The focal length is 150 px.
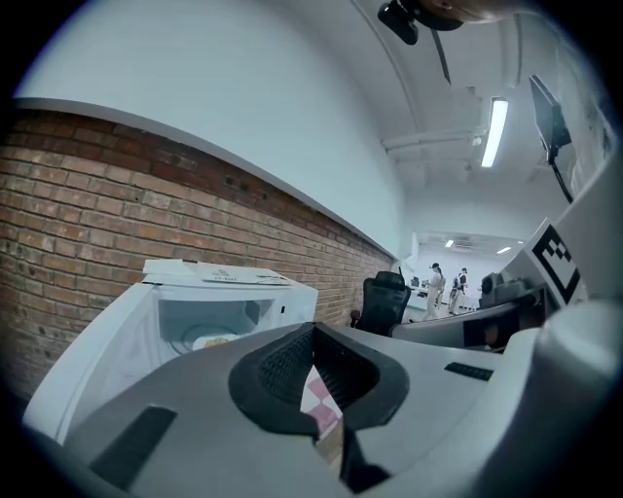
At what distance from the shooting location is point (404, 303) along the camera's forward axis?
4.245ft

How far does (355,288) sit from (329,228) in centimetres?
86.7

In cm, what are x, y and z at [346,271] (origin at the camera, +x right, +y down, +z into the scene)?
(33.3, 22.9, 140.2)

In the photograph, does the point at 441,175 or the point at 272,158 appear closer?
the point at 272,158

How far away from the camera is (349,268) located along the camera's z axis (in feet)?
4.792

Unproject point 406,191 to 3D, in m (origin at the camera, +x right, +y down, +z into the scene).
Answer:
(2.102, -1.278, 2.829)

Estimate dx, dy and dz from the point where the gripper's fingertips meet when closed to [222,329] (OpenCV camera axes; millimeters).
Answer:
(-319, 229, 319)

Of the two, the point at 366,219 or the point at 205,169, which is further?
the point at 366,219

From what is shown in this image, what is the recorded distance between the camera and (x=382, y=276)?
1.424 metres

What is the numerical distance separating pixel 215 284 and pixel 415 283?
6480 millimetres

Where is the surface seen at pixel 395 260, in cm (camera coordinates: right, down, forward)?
(171.4, 24.1, 277.1)

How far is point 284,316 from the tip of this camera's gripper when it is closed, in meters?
0.350

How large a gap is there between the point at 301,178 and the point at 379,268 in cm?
196.7

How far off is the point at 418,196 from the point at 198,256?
3.669 metres

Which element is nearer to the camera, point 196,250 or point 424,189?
point 196,250

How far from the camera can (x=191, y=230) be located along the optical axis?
492 mm

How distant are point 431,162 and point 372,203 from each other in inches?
79.41

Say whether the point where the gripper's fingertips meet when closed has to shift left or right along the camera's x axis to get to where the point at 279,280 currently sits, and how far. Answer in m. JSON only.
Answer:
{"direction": "left", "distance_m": 0.104}

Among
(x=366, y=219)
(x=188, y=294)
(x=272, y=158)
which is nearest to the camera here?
(x=188, y=294)

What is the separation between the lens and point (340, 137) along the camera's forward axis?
3.019 feet

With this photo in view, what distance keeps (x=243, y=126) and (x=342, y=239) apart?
107.9 cm

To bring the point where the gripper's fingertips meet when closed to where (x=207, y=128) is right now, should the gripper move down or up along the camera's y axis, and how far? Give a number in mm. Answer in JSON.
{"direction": "up", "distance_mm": 473}

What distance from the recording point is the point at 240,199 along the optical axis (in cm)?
63.1

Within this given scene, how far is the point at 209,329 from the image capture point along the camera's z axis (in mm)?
404

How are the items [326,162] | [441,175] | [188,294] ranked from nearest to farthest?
[188,294] < [326,162] < [441,175]

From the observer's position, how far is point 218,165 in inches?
20.90

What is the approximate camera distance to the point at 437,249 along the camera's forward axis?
16.289 ft
